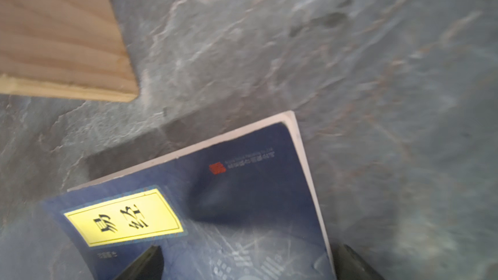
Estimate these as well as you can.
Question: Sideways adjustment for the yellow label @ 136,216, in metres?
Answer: Approximately 0.068 metres to the left.

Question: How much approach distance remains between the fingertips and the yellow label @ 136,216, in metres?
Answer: I'd say 0.028 metres.

